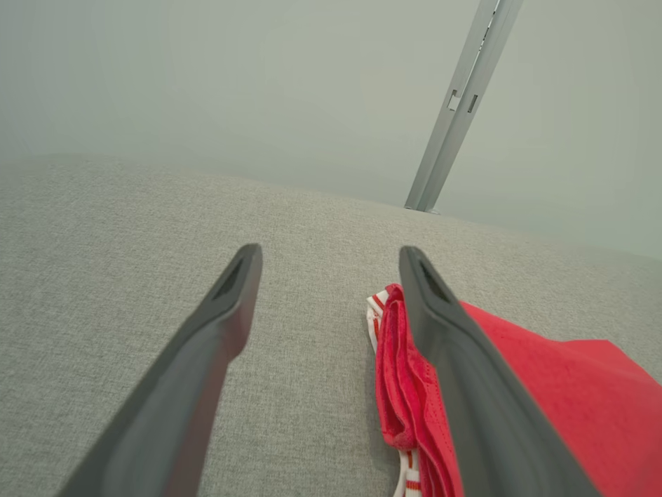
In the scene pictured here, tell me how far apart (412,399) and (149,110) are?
71.9 centimetres

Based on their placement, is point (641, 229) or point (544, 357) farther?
point (641, 229)

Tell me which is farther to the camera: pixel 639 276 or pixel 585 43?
pixel 585 43

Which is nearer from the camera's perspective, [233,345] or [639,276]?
[233,345]

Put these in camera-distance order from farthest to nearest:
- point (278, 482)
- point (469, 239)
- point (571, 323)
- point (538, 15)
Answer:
point (538, 15) > point (469, 239) > point (571, 323) > point (278, 482)

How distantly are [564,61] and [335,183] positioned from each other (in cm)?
49.7

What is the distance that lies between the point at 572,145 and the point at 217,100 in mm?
749

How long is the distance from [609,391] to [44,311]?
0.36 metres

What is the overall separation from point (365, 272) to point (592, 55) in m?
0.68

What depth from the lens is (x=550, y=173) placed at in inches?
30.10

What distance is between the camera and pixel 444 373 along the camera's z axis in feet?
0.26

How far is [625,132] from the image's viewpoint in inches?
28.15

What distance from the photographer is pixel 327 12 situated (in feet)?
1.90

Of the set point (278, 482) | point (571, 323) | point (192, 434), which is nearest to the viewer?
point (192, 434)

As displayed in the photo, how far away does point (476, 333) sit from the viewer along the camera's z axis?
0.251ft

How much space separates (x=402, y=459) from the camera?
0.588 feet

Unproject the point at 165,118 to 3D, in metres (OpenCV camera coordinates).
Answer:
(-0.338, -0.266, 0.667)

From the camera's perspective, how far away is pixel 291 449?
184 mm

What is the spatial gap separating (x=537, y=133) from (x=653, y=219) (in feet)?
1.35

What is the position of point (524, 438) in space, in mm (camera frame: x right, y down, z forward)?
(32, 32, 58)

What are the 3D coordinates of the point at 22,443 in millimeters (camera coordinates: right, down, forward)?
(-150, 96, 154)

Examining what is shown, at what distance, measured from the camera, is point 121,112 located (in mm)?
656

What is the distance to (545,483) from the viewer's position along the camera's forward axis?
0.173 feet
